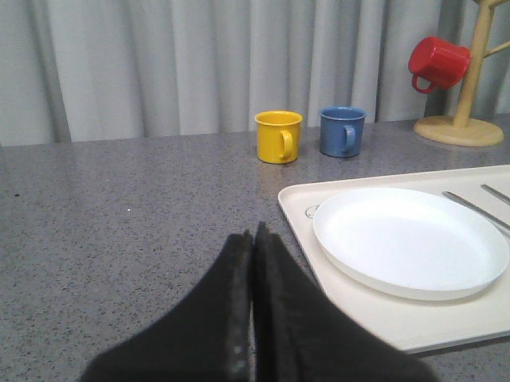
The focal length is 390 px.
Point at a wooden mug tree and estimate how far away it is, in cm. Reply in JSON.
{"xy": [460, 130], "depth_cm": 73.0}
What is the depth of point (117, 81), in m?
0.713
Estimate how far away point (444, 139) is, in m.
0.705
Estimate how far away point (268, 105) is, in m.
0.785
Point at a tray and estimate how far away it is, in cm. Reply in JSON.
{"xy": [415, 325], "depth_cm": 31.7}
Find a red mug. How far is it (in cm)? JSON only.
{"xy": [438, 61], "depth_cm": 65.9}
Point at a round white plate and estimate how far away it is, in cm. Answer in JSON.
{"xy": [408, 243], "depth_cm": 42.0}
